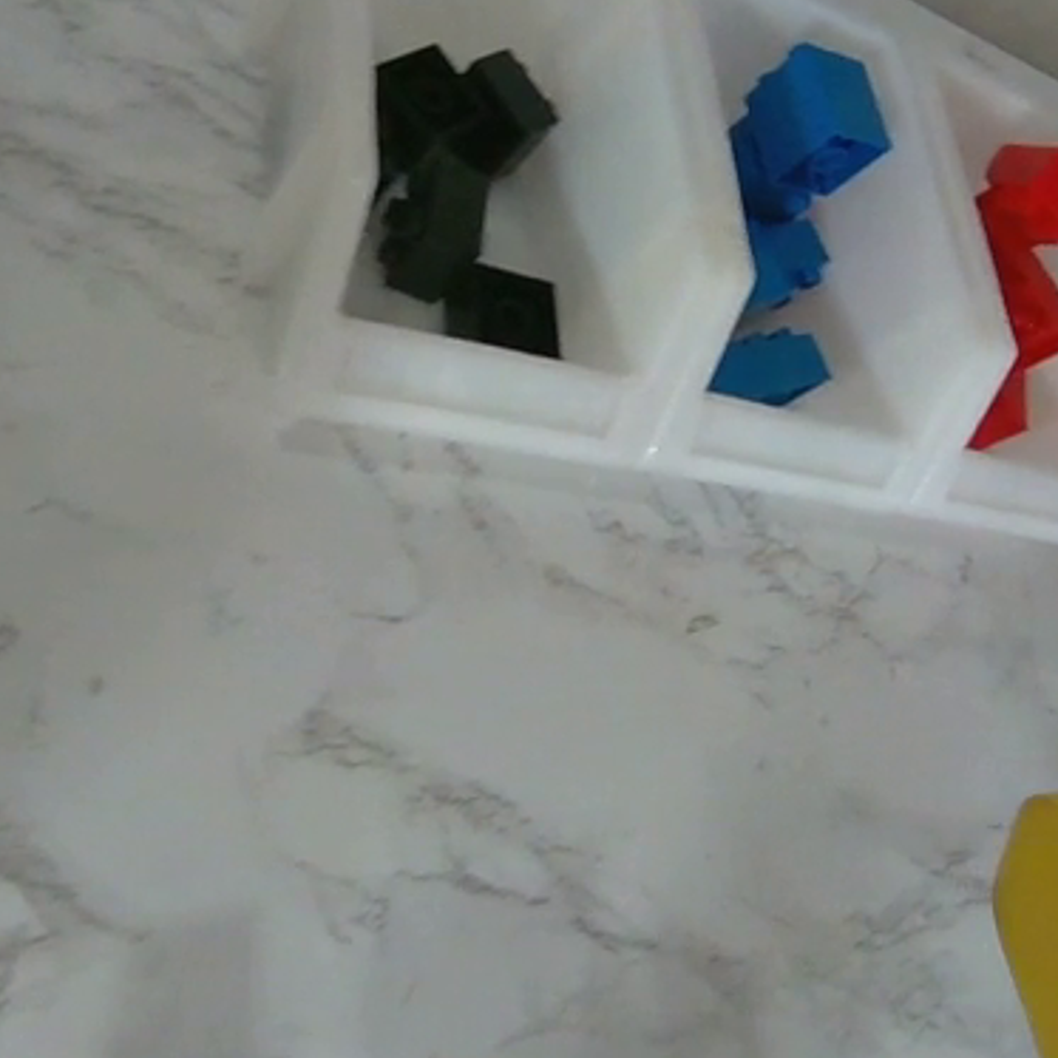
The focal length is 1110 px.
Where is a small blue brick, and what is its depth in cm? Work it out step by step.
Position in the image: (812, 109)
Endpoints: (790, 53), (835, 188)
Apparent size = √((835 − 790)² + (188 − 53)²) = 142 px
Physical size ≈ 5.2 cm
Depth = focal length × physical size / apparent size = 1110 × 5.2 / 142 = 40.6 cm
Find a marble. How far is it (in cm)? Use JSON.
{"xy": [378, 809], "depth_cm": 29.7}
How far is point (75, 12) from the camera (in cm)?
34.2
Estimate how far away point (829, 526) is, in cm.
42.4
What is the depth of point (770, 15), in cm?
39.9
